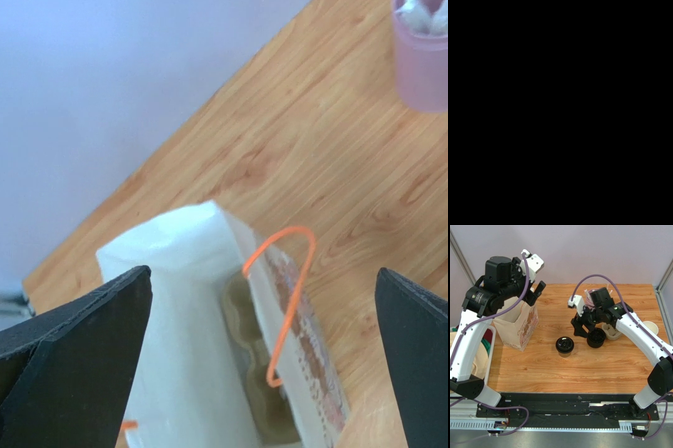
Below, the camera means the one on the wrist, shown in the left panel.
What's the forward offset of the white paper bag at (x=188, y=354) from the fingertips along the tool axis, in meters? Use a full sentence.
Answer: The forward distance from the fingertips along the gripper's pointing direction to the white paper bag at (x=188, y=354) is 0.08 m.
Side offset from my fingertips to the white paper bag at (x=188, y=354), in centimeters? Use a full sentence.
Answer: The left-right offset of the white paper bag at (x=188, y=354) with respect to the end effector is 8 cm left.
